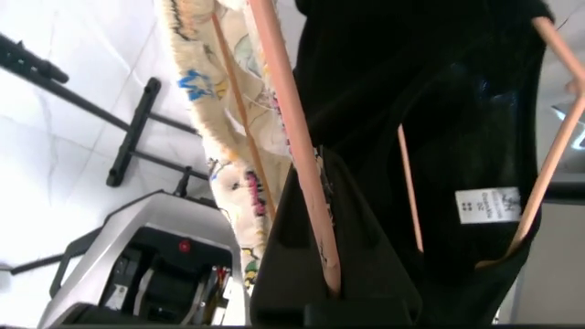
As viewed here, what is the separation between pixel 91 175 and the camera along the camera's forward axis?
1042mm

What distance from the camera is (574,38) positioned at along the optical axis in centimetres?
93.2

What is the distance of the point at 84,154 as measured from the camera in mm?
1045

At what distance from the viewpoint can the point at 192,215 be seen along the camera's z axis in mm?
840

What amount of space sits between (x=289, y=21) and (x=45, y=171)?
105.6 centimetres

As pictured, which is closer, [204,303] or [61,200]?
[204,303]

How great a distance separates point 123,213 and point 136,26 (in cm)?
71.9

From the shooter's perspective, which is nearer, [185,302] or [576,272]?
[185,302]

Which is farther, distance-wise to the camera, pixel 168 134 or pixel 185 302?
pixel 168 134

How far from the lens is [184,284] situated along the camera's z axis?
0.845m

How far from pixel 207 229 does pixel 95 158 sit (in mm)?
547

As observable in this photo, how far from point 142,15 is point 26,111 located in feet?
1.747

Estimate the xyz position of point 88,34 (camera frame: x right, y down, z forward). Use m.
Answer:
(-0.740, -0.484, 1.075)

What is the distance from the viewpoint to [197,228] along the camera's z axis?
2.747ft

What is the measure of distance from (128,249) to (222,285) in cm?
28.1

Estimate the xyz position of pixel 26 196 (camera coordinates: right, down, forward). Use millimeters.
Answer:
(-901, 103, 1004)

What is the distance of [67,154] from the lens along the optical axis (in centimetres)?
103.6

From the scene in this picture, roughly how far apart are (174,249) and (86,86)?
2.328 ft

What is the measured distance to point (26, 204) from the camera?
3.284 feet

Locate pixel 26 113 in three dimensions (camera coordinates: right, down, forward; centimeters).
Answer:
(-92.3, -18.3, 102.5)

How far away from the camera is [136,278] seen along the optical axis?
0.819 metres
